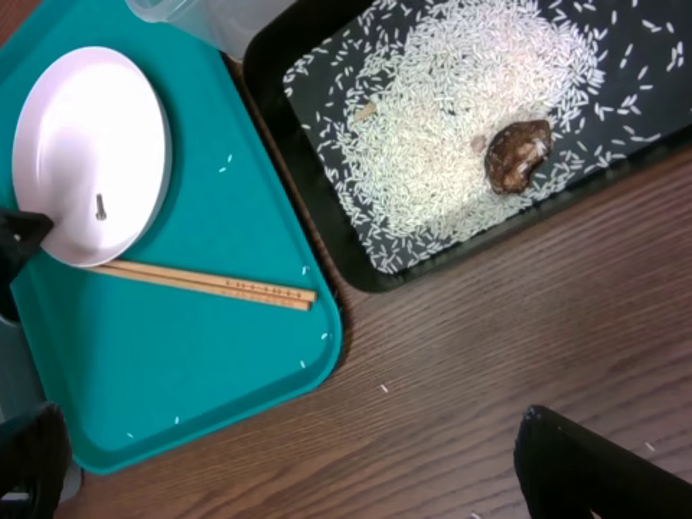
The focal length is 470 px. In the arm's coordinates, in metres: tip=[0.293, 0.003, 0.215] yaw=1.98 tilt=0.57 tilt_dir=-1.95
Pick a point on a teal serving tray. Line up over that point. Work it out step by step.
Teal serving tray: pixel (167, 361)
Where the gripper would land: (436, 302)
Offset right in the image: about -0.216 m
Offset up in the image: about -0.062 m
Image right, in the arm's axes = (cos(yaw), sin(yaw)) = (cos(1.98), sin(1.98)) = (-0.398, 0.917)
Image up, in the arm's axes = (-sin(yaw), cos(yaw)) = (-0.917, -0.398)
Move = offset right * image right + offset up * image up = -0.216 * (-0.398, 0.917) + (-0.062) * (-0.917, -0.398) = (0.143, -0.173) m
New position = tip + move = (0.293, 0.003) + (0.143, -0.173) = (0.436, -0.170) m
Distance to move = sqrt(0.143^2 + (-0.173)^2) = 0.224 m
Lined up already (within 0.02 m)? 0.224 >= 0.02, so no
